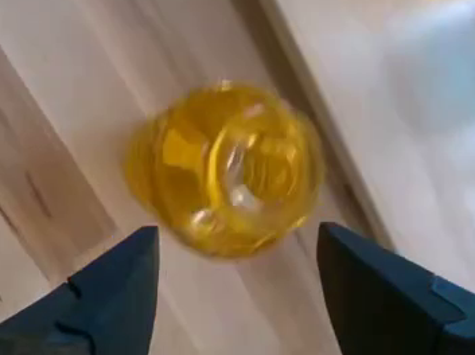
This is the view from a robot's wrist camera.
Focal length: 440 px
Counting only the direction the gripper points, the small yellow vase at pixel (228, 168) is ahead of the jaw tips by 4.5 cm.
